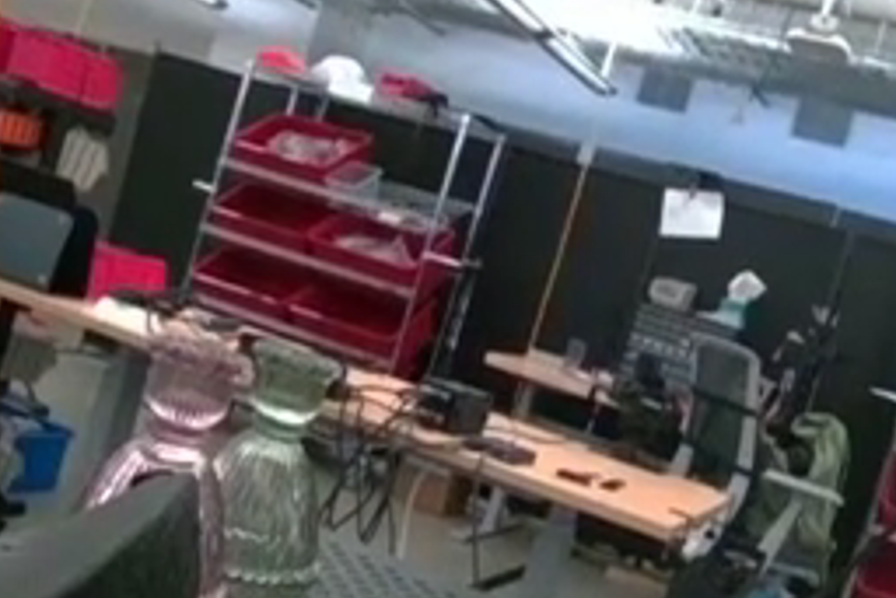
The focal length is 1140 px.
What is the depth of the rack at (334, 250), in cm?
459.0
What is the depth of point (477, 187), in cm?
451.9
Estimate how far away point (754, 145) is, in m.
4.666
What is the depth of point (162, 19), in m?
4.974
